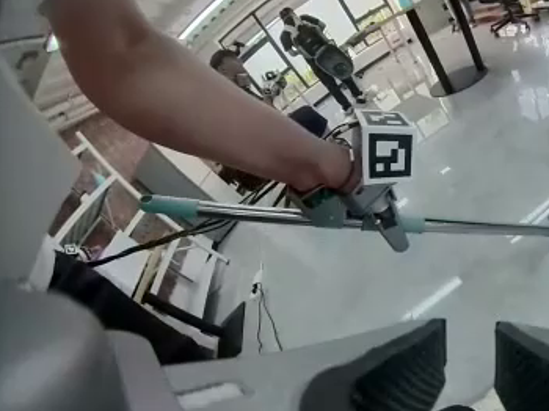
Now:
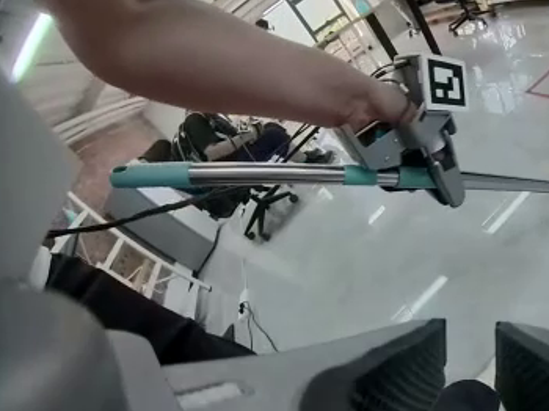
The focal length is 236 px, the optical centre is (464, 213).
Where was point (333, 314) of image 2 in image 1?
[341, 310]
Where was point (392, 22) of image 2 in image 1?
[433, 18]
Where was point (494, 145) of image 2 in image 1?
[524, 159]
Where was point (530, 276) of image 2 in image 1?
[543, 308]
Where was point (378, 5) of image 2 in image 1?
[420, 1]
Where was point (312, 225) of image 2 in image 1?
hidden
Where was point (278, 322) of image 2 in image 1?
[288, 307]
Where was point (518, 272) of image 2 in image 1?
[531, 301]
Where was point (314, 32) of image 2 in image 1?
[356, 20]
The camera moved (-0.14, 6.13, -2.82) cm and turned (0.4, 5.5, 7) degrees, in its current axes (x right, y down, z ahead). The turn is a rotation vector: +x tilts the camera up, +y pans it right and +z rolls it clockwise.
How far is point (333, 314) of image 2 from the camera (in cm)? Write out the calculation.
Same point in image 1: (341, 310)
Lens distortion: too large to triangulate
Depth ≈ 87.6 cm
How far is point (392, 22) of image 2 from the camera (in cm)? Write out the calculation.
Same point in image 1: (433, 18)
Lens distortion: too large to triangulate
Depth ≈ 346.0 cm
